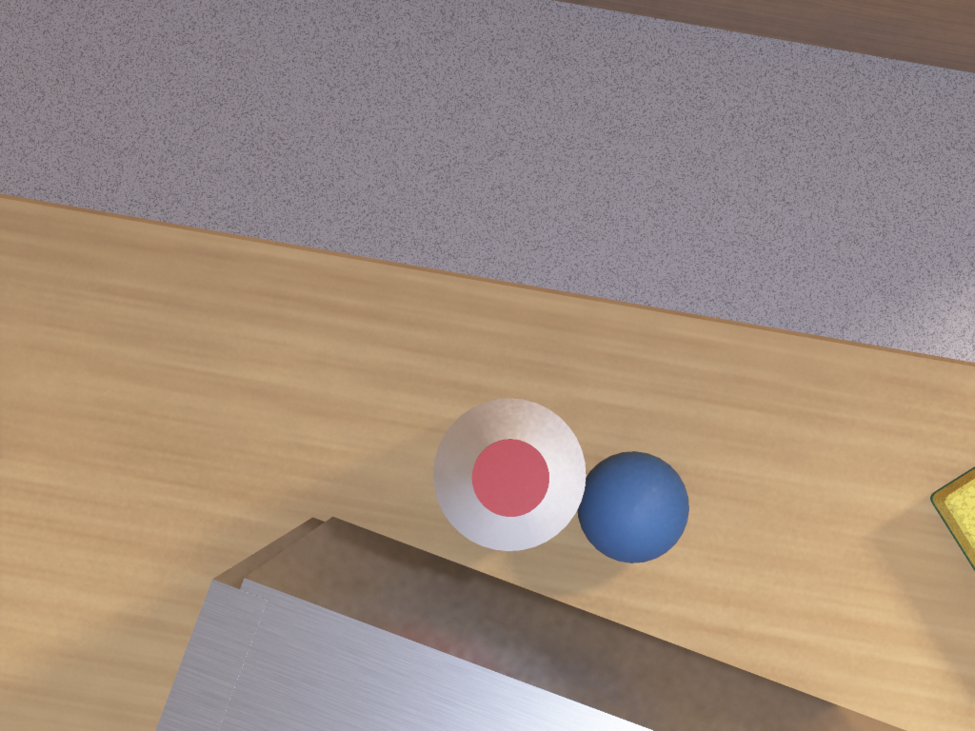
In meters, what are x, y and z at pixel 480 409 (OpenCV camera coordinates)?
(-0.003, 0.018, 0.962)

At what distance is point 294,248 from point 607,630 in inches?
8.98

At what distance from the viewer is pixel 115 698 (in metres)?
1.077

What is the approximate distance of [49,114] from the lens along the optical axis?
186.5 cm

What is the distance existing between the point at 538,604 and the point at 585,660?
7.04 inches

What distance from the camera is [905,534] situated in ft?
3.538

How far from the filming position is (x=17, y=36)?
73.49 inches

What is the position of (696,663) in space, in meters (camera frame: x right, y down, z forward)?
(0.089, 0.126, 1.006)

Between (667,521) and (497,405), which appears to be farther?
(667,521)

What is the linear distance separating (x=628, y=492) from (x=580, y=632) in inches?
4.13

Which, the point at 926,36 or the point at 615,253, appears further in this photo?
the point at 615,253

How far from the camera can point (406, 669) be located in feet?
2.240

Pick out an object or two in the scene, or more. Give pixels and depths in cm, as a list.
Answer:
- bottle (509, 474): 91.6 cm

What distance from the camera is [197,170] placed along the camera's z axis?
186.5cm

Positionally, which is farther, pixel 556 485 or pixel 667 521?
pixel 667 521

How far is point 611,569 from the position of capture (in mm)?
1078

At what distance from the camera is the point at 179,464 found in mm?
1079

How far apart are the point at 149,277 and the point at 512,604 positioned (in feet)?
0.813
